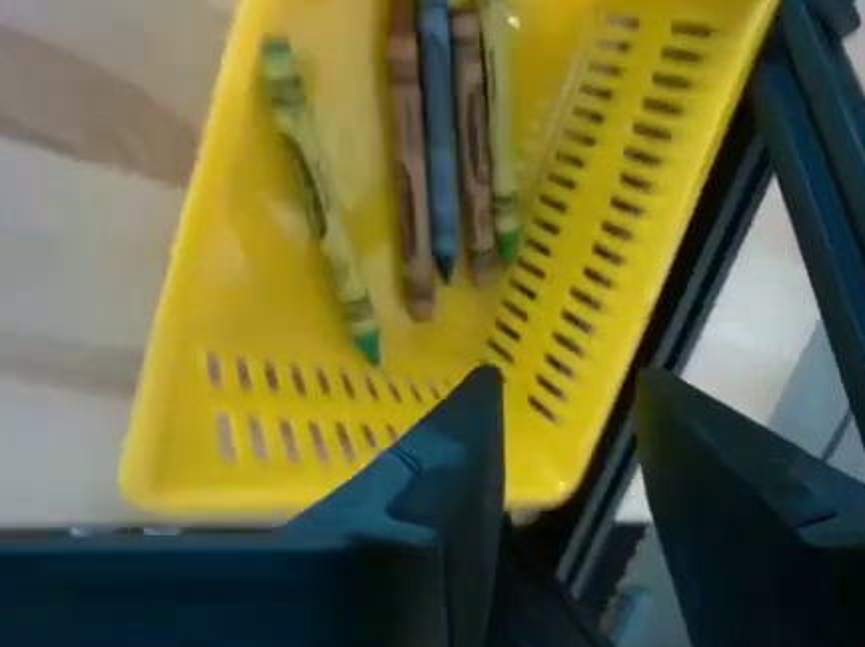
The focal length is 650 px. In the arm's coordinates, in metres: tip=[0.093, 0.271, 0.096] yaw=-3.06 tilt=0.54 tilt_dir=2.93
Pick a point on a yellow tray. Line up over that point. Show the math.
Yellow tray: pixel (628, 236)
Spot straight below the gripper: (383, 209)
Error right in the image ≈ 0.058 m
Error up in the image ≈ -0.007 m
Image right, in the arm's axes = (cos(yaw), sin(yaw)) = (cos(-3.06), sin(-3.06)) = (-0.997, -0.082)
Image up, in the arm's axes = (-sin(yaw), cos(yaw)) = (0.082, -0.997)
Move = error right * image right + error up * image up = 0.058 * (-0.997, -0.082) + (-0.007) * (0.082, -0.997) = (-0.058, 0.002) m
New position = tip + move = (0.093, 0.271) + (-0.058, 0.002) = (0.035, 0.273) m
Length of the move = sqrt((-0.058)^2 + 0.002^2) = 0.058 m
Already lined up (within 0.02 m)? 0.058 >= 0.02, so no
